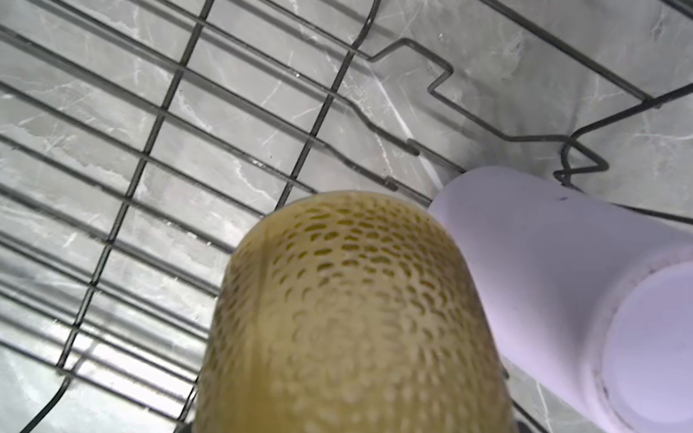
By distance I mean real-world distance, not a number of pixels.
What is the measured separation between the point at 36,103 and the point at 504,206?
263 millimetres

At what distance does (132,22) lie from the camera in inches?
9.58

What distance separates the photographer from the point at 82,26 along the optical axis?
24.2 centimetres

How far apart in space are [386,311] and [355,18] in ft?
0.709

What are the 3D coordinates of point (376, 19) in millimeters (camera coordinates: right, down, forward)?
(19, -112, 251)

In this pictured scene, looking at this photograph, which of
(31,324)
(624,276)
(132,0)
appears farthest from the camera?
(31,324)

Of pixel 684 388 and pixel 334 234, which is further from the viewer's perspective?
pixel 684 388

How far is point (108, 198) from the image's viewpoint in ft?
0.838

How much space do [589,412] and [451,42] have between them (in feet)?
0.662

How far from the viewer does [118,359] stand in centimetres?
26.9

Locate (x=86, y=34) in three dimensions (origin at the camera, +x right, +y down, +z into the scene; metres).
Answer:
(-0.151, -0.099, 0.243)

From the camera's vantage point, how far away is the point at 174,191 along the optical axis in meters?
0.257

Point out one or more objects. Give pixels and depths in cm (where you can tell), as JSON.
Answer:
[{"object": "lilac tumbler", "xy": [633, 309], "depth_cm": 11.5}, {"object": "olive-amber glass", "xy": [345, 336]}]

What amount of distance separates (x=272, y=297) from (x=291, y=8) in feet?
0.700

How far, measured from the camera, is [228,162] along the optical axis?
0.256 metres

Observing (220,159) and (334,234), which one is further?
(220,159)

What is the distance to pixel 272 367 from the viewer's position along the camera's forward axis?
0.071m

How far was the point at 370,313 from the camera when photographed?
0.075 m
